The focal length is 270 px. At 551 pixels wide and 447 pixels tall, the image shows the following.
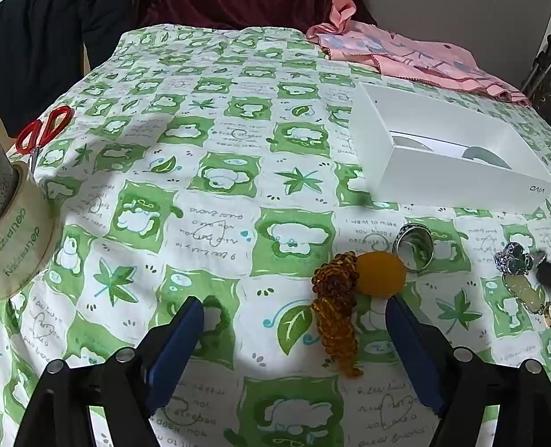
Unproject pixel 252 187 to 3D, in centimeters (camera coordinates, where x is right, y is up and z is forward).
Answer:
(-1.5, 2.3, 17.2)

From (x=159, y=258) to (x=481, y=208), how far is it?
0.762ft

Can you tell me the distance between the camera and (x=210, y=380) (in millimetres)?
102

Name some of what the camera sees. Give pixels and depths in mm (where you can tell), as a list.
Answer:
- dark silver brooch (515, 260): 139 mm
- tape roll (6, 232)
- amber bead string (337, 316)
- wide silver ring (415, 242)
- orange pendant (381, 274): 127 mm
- pale stone pendant (524, 290): 128 mm

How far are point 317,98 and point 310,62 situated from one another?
0.119 m

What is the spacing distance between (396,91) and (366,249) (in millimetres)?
147

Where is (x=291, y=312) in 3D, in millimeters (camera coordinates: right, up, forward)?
(7, -42, 123)

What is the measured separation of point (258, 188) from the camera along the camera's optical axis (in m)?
0.172

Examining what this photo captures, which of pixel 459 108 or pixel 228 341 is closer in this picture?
pixel 228 341

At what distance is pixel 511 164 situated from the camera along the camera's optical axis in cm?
20.3

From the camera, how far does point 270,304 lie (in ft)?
0.411

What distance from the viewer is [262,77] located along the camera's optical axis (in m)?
0.287

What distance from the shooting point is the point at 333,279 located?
12.0cm

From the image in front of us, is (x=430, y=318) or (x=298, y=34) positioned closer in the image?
(x=430, y=318)

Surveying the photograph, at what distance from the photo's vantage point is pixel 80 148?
0.196 meters

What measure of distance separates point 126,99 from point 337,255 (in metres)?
0.287

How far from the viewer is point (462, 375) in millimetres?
55

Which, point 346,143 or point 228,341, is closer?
point 228,341
